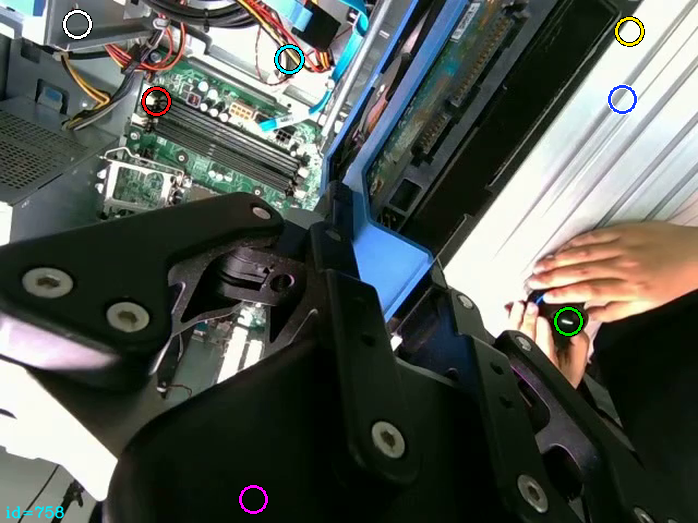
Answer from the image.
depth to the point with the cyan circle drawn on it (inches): 13.7
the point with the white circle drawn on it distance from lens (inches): 9.4
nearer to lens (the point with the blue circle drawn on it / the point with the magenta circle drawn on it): point with the magenta circle drawn on it
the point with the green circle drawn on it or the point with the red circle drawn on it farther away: point with the green circle drawn on it
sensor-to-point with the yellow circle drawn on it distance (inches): 14.1
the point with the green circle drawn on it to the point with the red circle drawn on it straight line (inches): 17.9
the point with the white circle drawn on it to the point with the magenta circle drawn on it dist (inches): 11.1
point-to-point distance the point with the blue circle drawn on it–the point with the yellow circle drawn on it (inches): 2.2
